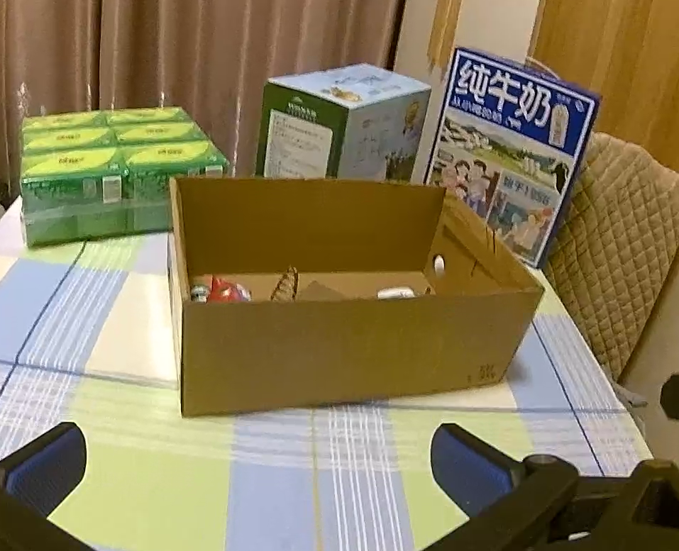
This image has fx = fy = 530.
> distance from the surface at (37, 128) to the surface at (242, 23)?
It comes to 936 millimetres.
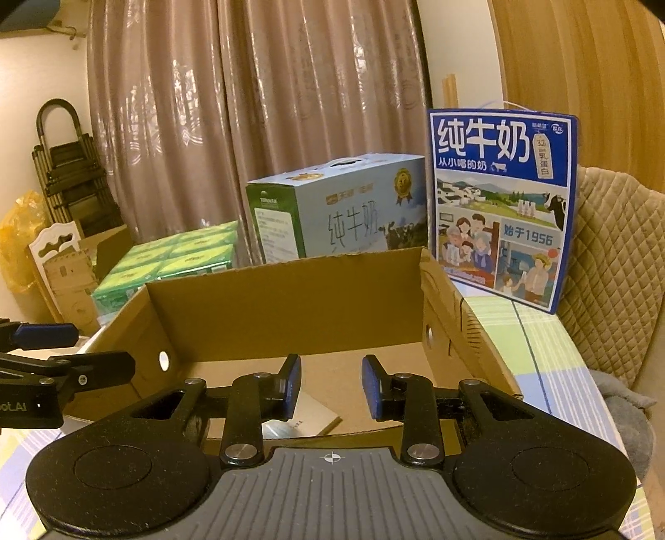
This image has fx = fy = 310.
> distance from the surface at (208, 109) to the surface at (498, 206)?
It comes to 1406 millimetres.
